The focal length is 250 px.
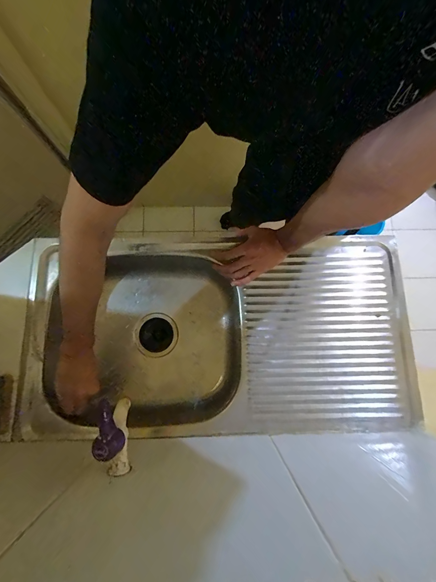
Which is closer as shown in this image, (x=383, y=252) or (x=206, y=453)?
(x=206, y=453)

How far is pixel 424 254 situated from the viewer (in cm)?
164.8

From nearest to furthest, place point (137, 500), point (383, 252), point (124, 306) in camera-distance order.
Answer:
point (137, 500) < point (383, 252) < point (124, 306)

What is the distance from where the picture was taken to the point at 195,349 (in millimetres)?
625

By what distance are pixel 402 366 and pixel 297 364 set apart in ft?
0.683

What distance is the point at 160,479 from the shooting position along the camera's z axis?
1.388ft

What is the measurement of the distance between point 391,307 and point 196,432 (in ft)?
1.562

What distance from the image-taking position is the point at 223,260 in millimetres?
531

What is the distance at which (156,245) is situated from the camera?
0.554m

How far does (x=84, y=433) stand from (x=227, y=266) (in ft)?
1.397

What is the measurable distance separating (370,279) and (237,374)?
0.357m

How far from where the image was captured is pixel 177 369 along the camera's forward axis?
24.01 inches

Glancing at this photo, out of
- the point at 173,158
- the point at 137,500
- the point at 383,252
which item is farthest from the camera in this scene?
the point at 383,252

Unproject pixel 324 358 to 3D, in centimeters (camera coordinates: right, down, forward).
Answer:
(22.2, 14.0, 52.0)

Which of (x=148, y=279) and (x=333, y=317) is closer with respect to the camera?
(x=333, y=317)

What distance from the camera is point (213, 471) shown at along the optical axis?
42.4 centimetres

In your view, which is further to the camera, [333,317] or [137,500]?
[333,317]

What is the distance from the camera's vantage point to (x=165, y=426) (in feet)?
1.629

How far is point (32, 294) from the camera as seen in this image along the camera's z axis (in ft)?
1.706

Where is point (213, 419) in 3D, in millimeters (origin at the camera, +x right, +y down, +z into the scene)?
(-10, 250, 489)

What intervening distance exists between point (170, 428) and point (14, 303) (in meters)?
0.401

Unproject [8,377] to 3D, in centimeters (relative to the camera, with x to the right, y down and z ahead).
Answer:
(-40.4, 16.7, 48.2)

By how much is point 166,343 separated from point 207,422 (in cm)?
21.6
